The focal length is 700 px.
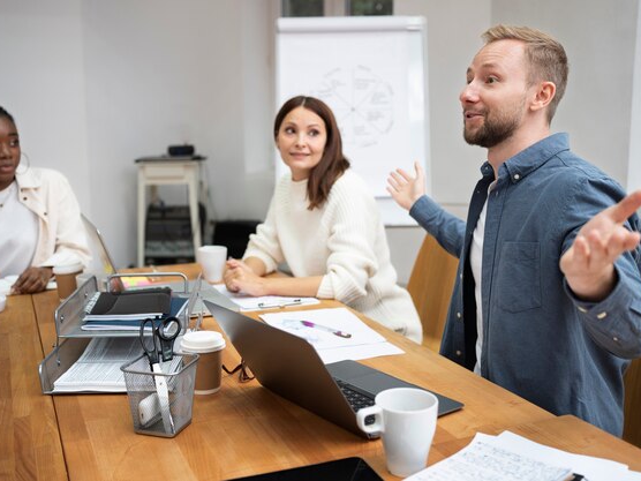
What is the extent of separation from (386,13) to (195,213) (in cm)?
192

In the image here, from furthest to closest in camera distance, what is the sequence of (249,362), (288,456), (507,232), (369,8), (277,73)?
(369,8) > (277,73) > (507,232) > (249,362) > (288,456)

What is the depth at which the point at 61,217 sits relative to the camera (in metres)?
2.60

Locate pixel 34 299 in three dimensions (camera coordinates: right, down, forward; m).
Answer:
(-0.84, 0.17, 2.03)

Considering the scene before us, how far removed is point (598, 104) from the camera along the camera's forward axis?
3.04 m

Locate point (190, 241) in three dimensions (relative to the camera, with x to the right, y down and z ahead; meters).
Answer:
(-0.95, 0.01, 5.07)

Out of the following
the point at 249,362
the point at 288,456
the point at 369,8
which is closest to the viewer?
the point at 288,456

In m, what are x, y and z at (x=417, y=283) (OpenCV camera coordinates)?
(0.35, 0.15, 2.53)

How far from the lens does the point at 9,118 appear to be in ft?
8.29

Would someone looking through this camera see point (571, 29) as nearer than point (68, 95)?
Yes

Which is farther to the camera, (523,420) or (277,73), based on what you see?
(277,73)

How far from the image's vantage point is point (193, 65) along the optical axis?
531 cm

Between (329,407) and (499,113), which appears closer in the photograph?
(329,407)

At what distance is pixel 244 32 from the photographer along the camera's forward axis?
5266mm

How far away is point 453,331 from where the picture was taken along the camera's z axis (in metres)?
1.71

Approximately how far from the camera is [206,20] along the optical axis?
5.26 meters

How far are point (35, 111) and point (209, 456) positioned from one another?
392 cm

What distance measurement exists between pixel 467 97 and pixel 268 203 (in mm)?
3860

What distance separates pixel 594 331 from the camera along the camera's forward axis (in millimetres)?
1162

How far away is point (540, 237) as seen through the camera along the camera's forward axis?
4.64 ft

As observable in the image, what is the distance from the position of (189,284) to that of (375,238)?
0.64 metres

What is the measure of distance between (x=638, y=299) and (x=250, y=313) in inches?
38.7

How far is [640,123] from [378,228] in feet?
4.42
